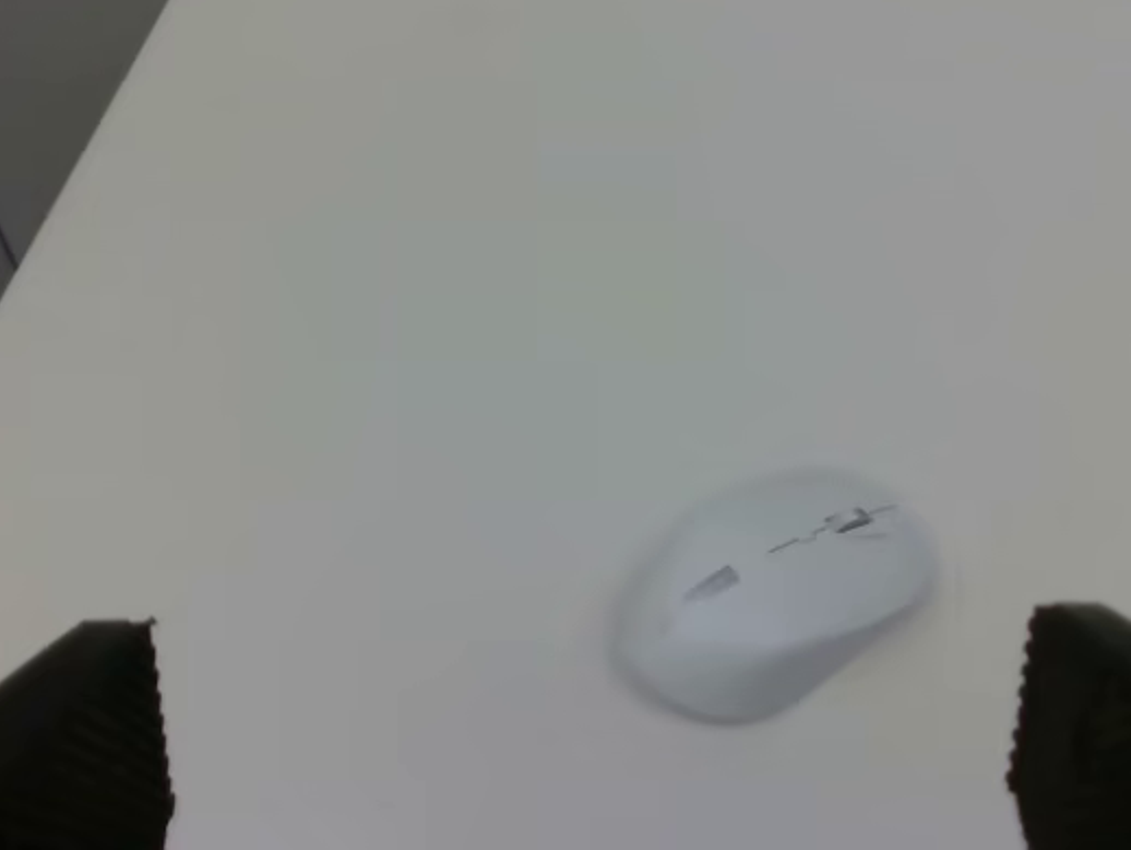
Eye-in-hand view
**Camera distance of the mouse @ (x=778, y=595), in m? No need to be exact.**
0.40 m.

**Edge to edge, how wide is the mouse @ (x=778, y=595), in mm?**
65 mm.

